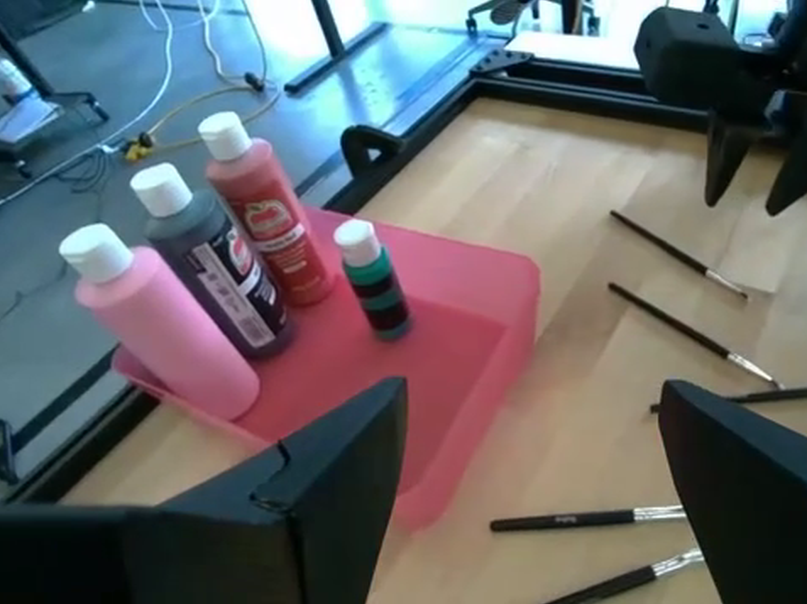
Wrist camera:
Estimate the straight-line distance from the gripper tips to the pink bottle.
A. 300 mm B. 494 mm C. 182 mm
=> A.
